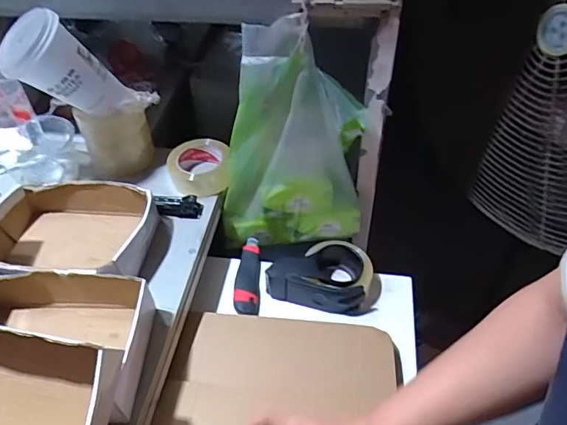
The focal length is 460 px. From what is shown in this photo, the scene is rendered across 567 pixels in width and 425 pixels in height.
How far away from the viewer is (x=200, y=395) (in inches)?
23.16

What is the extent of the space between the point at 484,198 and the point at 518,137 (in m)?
0.142

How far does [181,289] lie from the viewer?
0.657 m

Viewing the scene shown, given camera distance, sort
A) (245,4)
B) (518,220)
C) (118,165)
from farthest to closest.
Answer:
(518,220) → (118,165) → (245,4)

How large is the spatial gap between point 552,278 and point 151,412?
0.465m

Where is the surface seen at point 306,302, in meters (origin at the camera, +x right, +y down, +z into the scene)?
(0.037, 0.144, 0.723)

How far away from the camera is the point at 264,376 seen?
0.605 m

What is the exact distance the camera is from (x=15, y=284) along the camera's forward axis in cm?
59.6

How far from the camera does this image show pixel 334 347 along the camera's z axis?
2.062ft

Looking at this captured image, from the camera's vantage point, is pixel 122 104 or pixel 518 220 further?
pixel 518 220

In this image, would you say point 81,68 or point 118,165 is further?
point 118,165

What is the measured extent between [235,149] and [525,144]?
0.554m

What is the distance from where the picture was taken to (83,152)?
0.853 m

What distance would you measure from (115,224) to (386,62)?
50.0 centimetres

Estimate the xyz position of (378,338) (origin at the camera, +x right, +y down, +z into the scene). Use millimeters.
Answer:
(133, 176, 640)

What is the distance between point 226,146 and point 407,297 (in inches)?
16.29

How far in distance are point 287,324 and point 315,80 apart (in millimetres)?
370

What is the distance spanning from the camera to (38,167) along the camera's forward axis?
78.3cm

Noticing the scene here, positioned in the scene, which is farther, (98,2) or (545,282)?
(98,2)

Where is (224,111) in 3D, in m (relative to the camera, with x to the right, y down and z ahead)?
(-0.123, -0.212, 0.949)

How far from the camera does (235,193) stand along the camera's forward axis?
0.819 m

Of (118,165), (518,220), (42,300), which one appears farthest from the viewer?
(518,220)

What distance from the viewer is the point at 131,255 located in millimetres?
628
